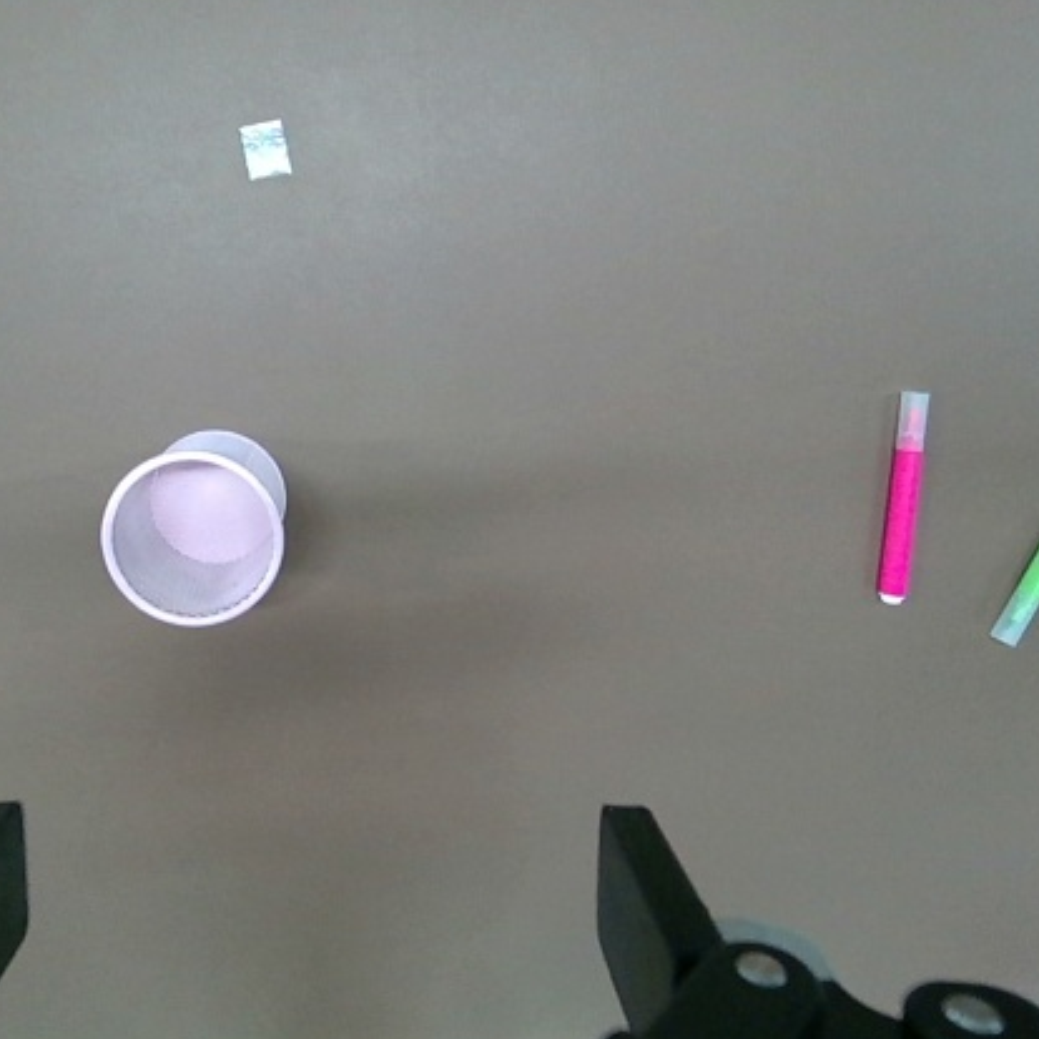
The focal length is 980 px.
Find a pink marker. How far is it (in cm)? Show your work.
Position in the image: (912, 400)
Opposite edges: (891, 604), (917, 392)
Size in pixels = sqrt((917 - 891)**2 + (604 - 392)**2) = 214 px
True size ~ 13.1 cm
Distance from the camera = focal length * true size / size in pixels = 980 * 13.1 / 214 = 60.0 cm
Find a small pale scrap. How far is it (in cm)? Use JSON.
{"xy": [264, 149], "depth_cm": 54.8}
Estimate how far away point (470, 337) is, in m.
0.572
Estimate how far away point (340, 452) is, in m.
0.581
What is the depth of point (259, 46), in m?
0.538
